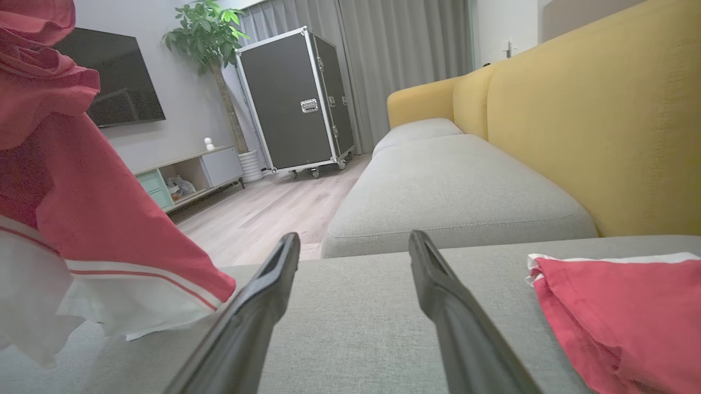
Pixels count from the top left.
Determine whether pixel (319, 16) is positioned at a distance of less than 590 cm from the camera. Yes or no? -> yes
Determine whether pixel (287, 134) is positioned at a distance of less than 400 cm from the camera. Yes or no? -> yes
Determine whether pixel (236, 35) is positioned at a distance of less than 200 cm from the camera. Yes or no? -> no
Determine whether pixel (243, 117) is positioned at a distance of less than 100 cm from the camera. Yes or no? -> no
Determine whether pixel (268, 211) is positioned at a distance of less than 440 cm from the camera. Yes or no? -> yes
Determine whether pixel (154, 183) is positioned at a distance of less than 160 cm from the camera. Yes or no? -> no
